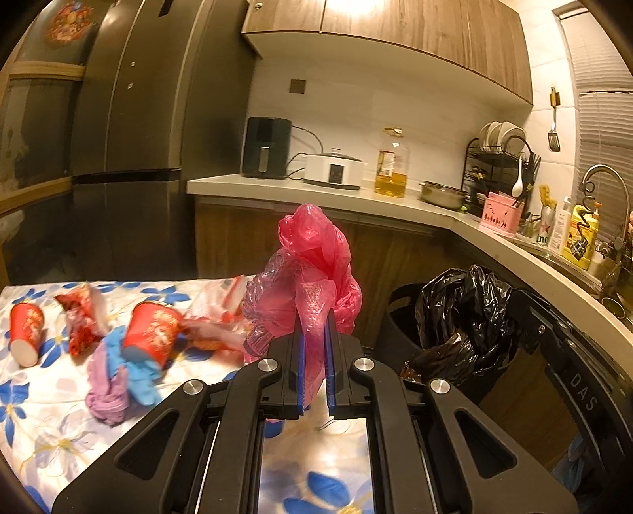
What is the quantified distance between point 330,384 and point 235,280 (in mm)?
316

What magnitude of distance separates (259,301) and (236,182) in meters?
0.815

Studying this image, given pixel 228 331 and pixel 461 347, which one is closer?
pixel 461 347

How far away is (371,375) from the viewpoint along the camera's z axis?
70mm

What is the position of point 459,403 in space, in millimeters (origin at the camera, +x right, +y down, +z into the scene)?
(42, 43, 53)

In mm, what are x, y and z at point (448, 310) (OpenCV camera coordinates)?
(98, 38, 157)

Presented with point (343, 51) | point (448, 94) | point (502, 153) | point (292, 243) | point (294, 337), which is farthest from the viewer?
point (448, 94)

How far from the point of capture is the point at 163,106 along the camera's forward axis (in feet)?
1.883

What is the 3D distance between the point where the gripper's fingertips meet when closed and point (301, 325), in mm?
25

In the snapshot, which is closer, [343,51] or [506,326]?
[506,326]

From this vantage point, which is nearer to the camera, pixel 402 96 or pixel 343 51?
pixel 343 51

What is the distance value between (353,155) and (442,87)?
745 millimetres

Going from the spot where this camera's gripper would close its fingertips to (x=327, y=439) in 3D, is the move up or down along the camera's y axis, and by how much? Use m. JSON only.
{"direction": "down", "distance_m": 0.148}

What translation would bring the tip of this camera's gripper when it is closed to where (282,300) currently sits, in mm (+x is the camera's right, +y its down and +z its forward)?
(-18, -12, 1)

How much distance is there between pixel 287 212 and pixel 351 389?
0.793 m

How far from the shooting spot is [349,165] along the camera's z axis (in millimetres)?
982

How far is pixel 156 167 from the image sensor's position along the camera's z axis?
0.654 m

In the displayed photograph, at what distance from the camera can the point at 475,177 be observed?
114.6 centimetres

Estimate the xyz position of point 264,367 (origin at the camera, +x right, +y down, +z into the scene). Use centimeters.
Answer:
(-1.7, 3.6, 7.5)

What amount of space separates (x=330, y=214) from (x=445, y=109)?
1.056m

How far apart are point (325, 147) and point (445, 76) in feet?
2.648

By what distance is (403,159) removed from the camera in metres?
1.049

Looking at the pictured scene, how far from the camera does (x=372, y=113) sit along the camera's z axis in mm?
1152

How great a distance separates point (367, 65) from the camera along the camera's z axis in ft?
3.348

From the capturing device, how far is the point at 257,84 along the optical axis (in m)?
1.113

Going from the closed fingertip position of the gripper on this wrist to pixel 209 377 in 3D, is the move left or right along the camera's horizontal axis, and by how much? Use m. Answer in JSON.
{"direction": "left", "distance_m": 0.122}

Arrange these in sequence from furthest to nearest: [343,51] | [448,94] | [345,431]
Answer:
1. [448,94]
2. [343,51]
3. [345,431]
